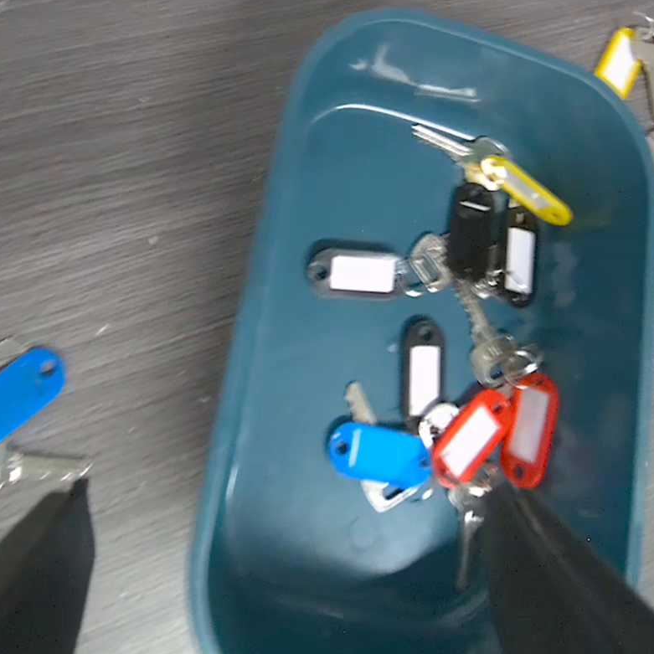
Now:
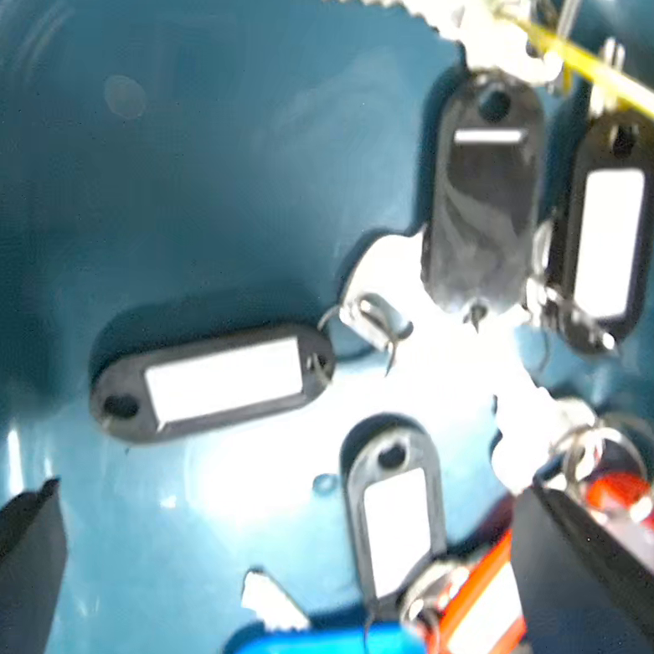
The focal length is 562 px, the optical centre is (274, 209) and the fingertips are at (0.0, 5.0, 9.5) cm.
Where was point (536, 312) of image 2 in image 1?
[491, 283]
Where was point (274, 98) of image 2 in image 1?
[397, 172]
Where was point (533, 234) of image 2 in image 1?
[490, 249]
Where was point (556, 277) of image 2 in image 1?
[499, 265]
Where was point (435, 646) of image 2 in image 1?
[435, 452]
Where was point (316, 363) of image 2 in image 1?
[399, 279]
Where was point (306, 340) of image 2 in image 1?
[396, 266]
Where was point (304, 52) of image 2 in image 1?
[408, 160]
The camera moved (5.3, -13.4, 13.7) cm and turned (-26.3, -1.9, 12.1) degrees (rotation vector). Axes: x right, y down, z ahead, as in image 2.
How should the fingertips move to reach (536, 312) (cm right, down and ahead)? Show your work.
In image 1: (491, 283)
Lens distortion: small
With the camera's turn undone = (491, 283) rotated by (26.3, 1.9, -12.1) degrees = (511, -36)
Parallax in y = -36 - 312 = -348 px
Pixels from centre = -36 - 209 = -245 px
Depth = (focal length * move down - pixels from centre * move ahead) / parallax = (562 * (-13.4) - (-245) * 13.7) / (-348) = (-7530.8 - (-3356.5)) / (-348) = -4174.3 / (-348) = 12.0 cm
Right of the camera = (x - centre x) * depth / focal length = (536 - 274) * 12.0 / 562 = 5.6 cm
Down from the camera = (y - centre y) * depth / focal length = (312 - 209) * 12.0 / 562 = 2.2 cm
Offset = (right, down, depth) - fingertips = (5.6, 2.2, 12.0) - (0.0, 5.0, 9.5) = (5.6, -2.8, 2.5) cm
If I closed now, would that point be between the fingertips? no
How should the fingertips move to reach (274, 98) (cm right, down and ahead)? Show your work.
In image 1: (397, 172)
Lens distortion: small
With the camera's turn undone = (397, 172) rotated by (26.3, 1.9, -12.1) degrees = (396, -150)
Parallax in y = -150 - 98 = -248 px
Pixels from centre = -150 - 209 = -359 px
Depth = (focal length * move down - pixels from centre * move ahead) / parallax = (562 * (-13.4) - (-359) * 13.7) / (-248) = (-7530.8 - (-4918.3)) / (-248) = -2612.5 / (-248) = 10.5 cm
Right of the camera: about 0.0 cm
Down from the camera: about -1.9 cm
Offset = (right, down, depth) - fingertips = (0.0, -1.9, 10.5) - (0.0, 5.0, 9.5) = (0.0, -6.9, 1.0) cm
If I closed now, would that point be between the fingertips? no
